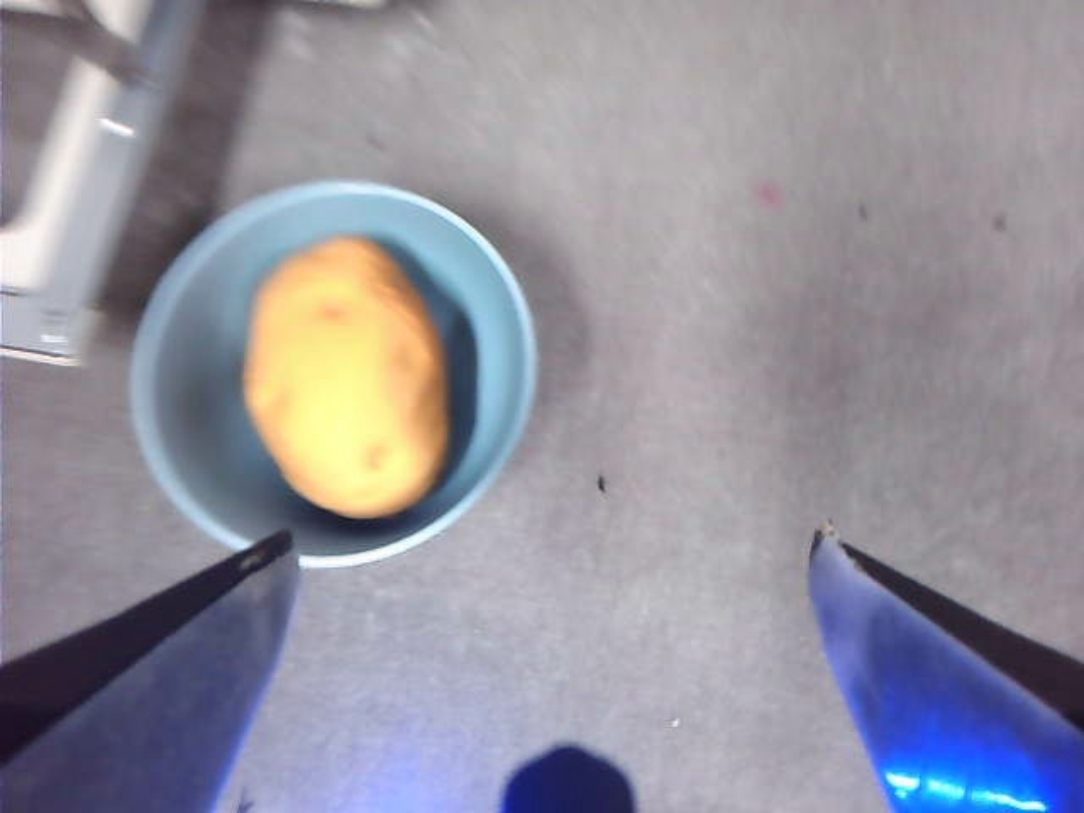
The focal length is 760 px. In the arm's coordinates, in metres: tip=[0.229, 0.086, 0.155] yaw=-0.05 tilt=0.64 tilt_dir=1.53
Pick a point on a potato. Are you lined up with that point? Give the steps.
Potato: at (344, 359)
Going straight down, the gripper lands at: (553, 583)
Offset right in the picture ≈ -0.065 m
Offset up in the picture ≈ 0.065 m
Picture right, in the arm's axes = (cos(yaw), sin(yaw)) = (cos(-0.05), sin(-0.05)) = (0.999, -0.050)
Picture up, in the arm's axes = (-sin(yaw), cos(yaw)) = (0.050, 0.999)
Move = offset right × picture right + offset up × picture up = -0.065 × (0.999, -0.050) + 0.065 × (0.050, 0.999) = (-0.062, 0.068) m
New position = tip + move = (0.229, 0.086) + (-0.062, 0.068) = (0.167, 0.154) m
Distance to move = √((-0.062)² + 0.068²) = 0.092 m
Lined up (within 0.02 m)? 0.092 ≥ 0.02, so no
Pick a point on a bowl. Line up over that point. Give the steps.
Bowl: at (205, 453)
Going straight down, the gripper lands at: (553, 583)
Offset right in the picture ≈ -0.112 m
Offset up in the picture ≈ 0.039 m
Picture right, in the arm's axes = (cos(yaw), sin(yaw)) = (cos(-0.05), sin(-0.05)) = (0.999, -0.050)
Picture up, in the arm's axes = (-sin(yaw), cos(yaw)) = (0.050, 0.999)
Move = offset right × picture right + offset up × picture up = -0.112 × (0.999, -0.050) + 0.039 × (0.050, 0.999) = (-0.110, 0.045) m
New position = tip + move = (0.229, 0.086) + (-0.110, 0.045) = (0.119, 0.131) m
Distance to move = √((-0.110)² + 0.045²) = 0.119 m
Already lined up (within 0.02 m)? 0.119 ≥ 0.02, so no
